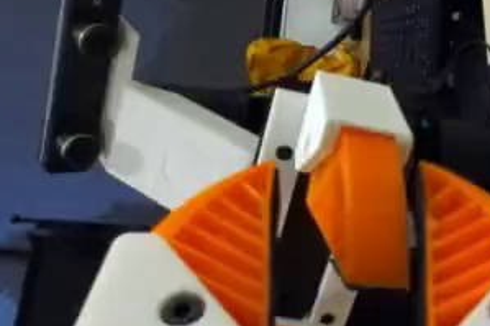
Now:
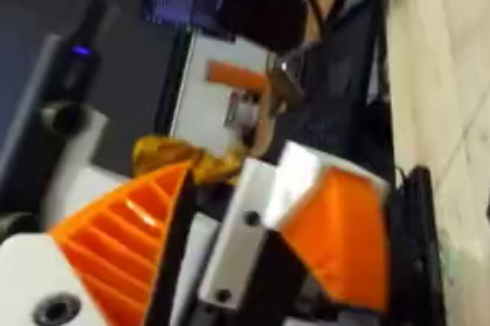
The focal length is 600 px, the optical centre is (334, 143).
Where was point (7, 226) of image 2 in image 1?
[71, 139]
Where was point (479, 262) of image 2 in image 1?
out of view
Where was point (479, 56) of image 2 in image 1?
out of view
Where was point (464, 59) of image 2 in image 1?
out of view
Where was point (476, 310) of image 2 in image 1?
out of view
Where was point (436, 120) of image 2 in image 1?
out of view
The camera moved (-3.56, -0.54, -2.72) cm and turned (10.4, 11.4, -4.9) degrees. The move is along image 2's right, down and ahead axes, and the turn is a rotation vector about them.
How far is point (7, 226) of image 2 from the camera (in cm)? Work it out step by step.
In image 1: (71, 139)
Lens distortion: small
Without the rotation = (71, 139) rotated by (-10.4, -11.4, 4.9) degrees = (-95, 224)
Disparity in x = -95 - 7 = -102 px
Pixels from centre = -95 - 334 = -429 px
Depth = (focal length × move right - pixels from centre × move ahead) / disparity = (600 × (-3.56) - (-429) × (-2.72)) / (-102) = (-2136 - 1166.88) / (-102) = -3302.88 / (-102) = 32.4 cm
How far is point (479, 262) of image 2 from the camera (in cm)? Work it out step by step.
In image 1: out of view, so can't triangulate
Estimated depth ≈ 47.0 cm
